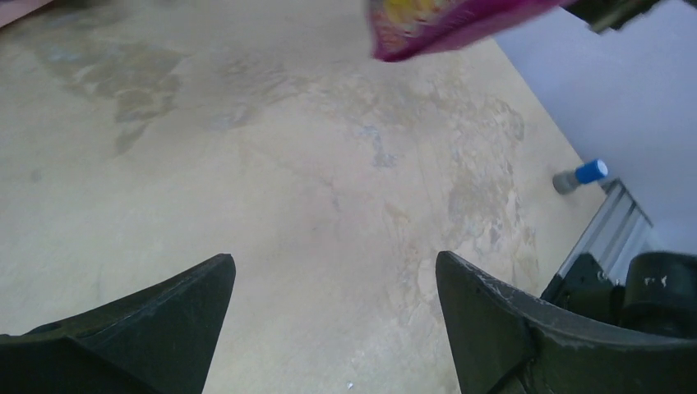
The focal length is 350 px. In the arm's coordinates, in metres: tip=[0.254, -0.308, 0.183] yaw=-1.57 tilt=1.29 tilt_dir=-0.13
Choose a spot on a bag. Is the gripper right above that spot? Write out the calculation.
Bag: pixel (419, 26)
Spot straight below the gripper: (259, 309)
Error right in the picture: about 0.035 m
Error up in the picture: about 0.125 m
Picture right, in the arm's axes = (cos(yaw), sin(yaw)) = (cos(-1.57), sin(-1.57)) = (0.001, -1.000)
Picture up, in the arm's axes = (-sin(yaw), cos(yaw)) = (1.000, 0.001)
Move = error right * picture right + error up * picture up = 0.035 * (0.001, -1.000) + 0.125 * (1.000, 0.001) = (0.125, -0.035) m
New position = tip + move = (0.254, -0.308) + (0.125, -0.035) = (0.379, -0.343) m
Length of the move = sqrt(0.125^2 + (-0.035)^2) = 0.130 m
Lined up (within 0.02 m)? 0.130 >= 0.02, so no
